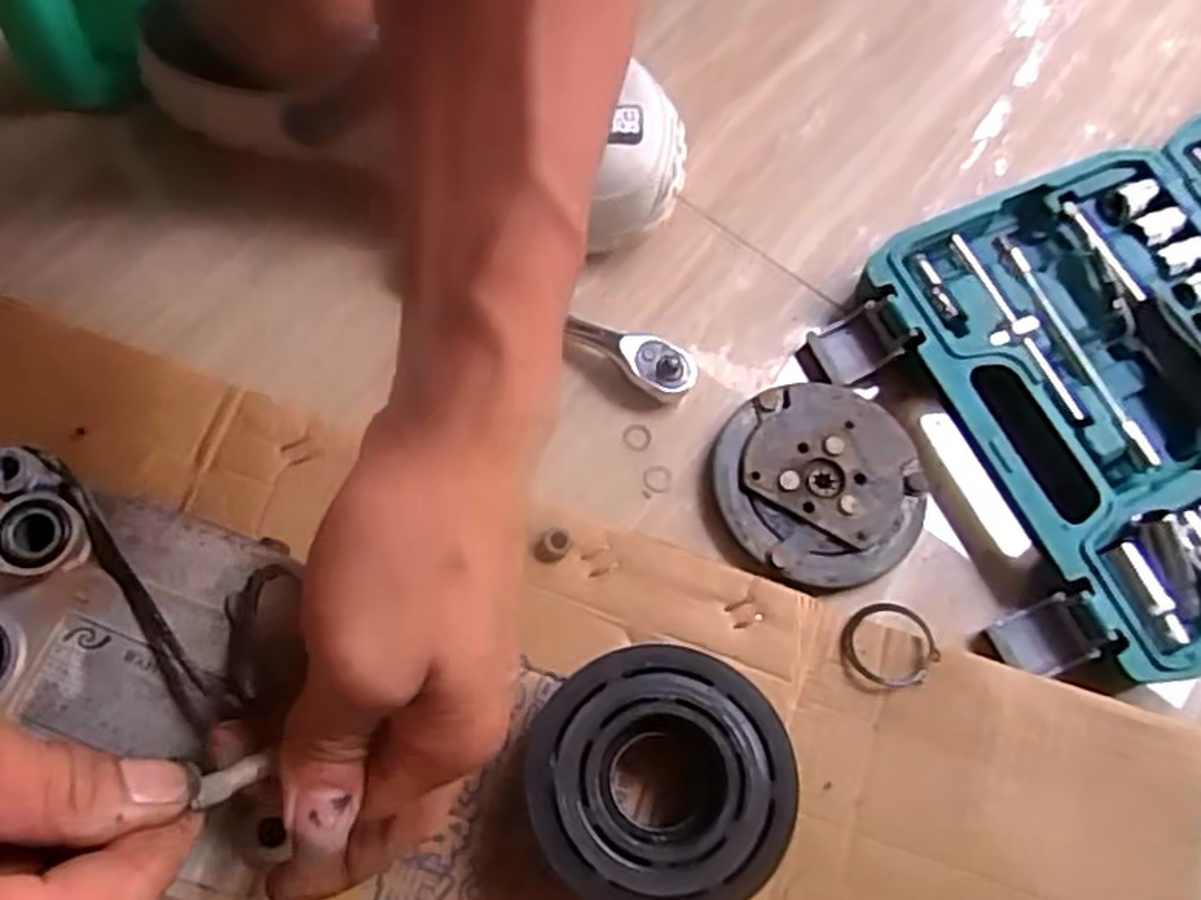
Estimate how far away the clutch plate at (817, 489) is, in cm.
42.3
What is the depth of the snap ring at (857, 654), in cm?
39.3
